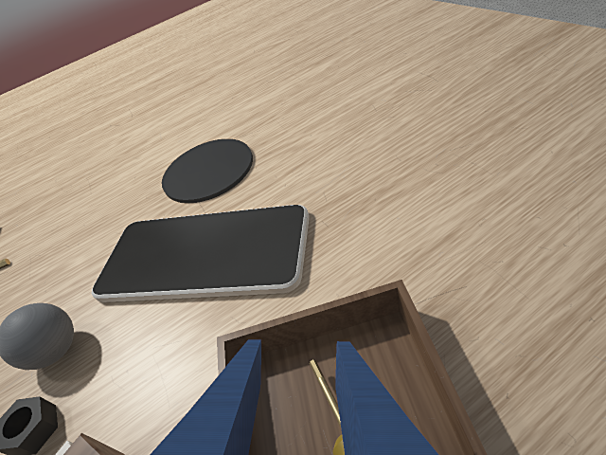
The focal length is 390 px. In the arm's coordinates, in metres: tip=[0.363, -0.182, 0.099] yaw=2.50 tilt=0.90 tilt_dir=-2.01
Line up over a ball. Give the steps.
Ball: pixel (35, 336)
Spot straight below the gripper: (333, 424)
Gap right in the image ≈ -0.167 m
Gap up in the image ≈ 0.049 m
Image right, in the arm's axes = (cos(yaw), sin(yaw)) = (cos(2.50), sin(2.50)) = (-0.801, 0.598)
Image up, in the arm's axes = (-sin(yaw), cos(yaw)) = (-0.598, -0.801)
Move = gap right × image right + gap up × image up = -0.167 × (-0.801, 0.598) + 0.049 × (-0.598, -0.801) = (0.104, -0.139) m
Goal = tip + move = (0.363, -0.182) + (0.104, -0.139) = (0.467, -0.321) m
Distance to move = √(0.104² + (-0.139)²) = 0.174 m
Lined up already (within 0.02 m)? 0.174 ≥ 0.02, so no
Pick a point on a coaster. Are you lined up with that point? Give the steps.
Coaster: pixel (207, 171)
Spot straight below the gripper: (333, 424)
Gap right in the image ≈ -0.104 m
Gap up in the image ≈ 0.219 m
Image right, in the arm's axes = (cos(yaw), sin(yaw)) = (cos(2.50), sin(2.50)) = (-0.801, 0.598)
Image up, in the arm's axes = (-sin(yaw), cos(yaw)) = (-0.598, -0.801)
Move = gap right × image right + gap up × image up = -0.104 × (-0.801, 0.598) + 0.219 × (-0.598, -0.801) = (-0.048, -0.238) m
Goal = tip + move = (0.363, -0.182) + (-0.048, -0.238) = (0.315, -0.420) m
Distance to move = √((-0.048)² + (-0.238)²) = 0.243 m
Lined up (within 0.02 m)? 0.243 ≥ 0.02, so no
